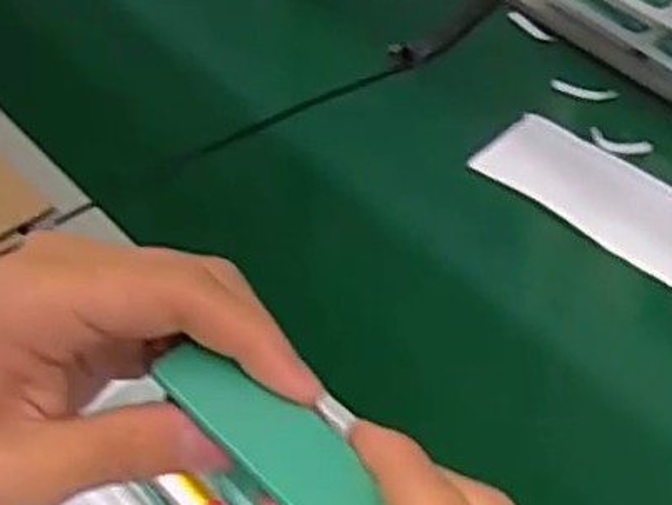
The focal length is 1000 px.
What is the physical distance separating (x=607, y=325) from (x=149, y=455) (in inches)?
33.80

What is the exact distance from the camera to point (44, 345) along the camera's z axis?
0.842 ft

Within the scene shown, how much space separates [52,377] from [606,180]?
1.656 ft

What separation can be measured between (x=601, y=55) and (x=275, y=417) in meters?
0.601

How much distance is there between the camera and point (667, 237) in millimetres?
650

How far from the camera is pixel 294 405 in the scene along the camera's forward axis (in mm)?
266

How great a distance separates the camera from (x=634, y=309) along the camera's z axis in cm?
103.8

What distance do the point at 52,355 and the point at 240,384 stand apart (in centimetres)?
4.8

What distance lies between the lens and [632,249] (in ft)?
2.108

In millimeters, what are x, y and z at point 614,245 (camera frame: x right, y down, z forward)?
(182, -4, 644)

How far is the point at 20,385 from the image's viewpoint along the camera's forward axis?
260mm

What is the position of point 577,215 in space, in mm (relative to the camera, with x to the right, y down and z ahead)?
(162, -24, 662)

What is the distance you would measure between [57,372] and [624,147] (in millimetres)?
530

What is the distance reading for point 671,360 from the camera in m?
1.049

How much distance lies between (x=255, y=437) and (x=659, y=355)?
870 mm

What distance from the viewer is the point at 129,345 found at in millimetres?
292

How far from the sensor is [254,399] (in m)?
0.266

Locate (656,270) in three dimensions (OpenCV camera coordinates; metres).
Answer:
(0.205, 0.012, 0.631)
